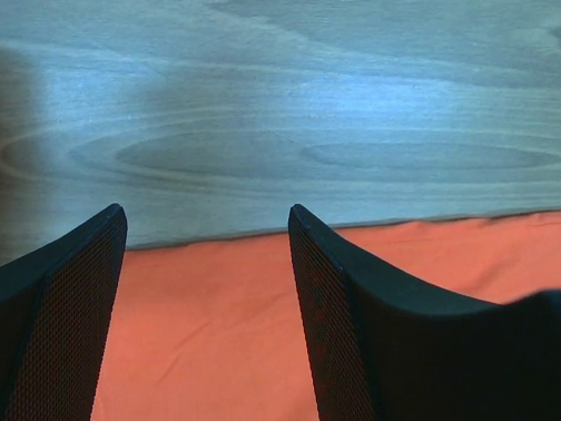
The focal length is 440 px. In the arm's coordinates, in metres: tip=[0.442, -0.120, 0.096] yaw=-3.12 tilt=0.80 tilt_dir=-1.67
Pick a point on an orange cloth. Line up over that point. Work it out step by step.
Orange cloth: pixel (206, 342)
Where the gripper would land: (192, 182)
Offset right in the image ≈ 0.007 m
Offset up in the image ≈ -0.089 m
Image right, in the arm's axes = (cos(yaw), sin(yaw)) = (cos(-3.12), sin(-3.12)) = (-1.000, -0.022)
Image up, in the arm's axes = (-sin(yaw), cos(yaw)) = (0.022, -1.000)
Move = offset right * image right + offset up * image up = 0.007 * (-1.000, -0.022) + (-0.089) * (0.022, -1.000) = (-0.009, 0.089) m
Target = tip + move = (0.442, -0.120) + (-0.009, 0.089) = (0.433, -0.031) m
Length of the move = sqrt((-0.009)^2 + 0.089^2) = 0.089 m
Lined up before moving (within 0.02 m)? 0.089 >= 0.02, so no
